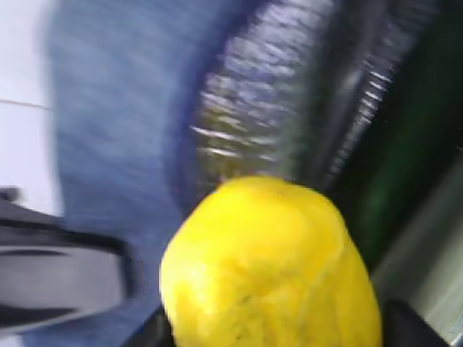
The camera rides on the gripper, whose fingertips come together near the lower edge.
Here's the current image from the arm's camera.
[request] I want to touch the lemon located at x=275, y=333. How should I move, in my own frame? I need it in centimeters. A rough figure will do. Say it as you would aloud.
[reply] left zero centimetres, then up one centimetre, then back two centimetres
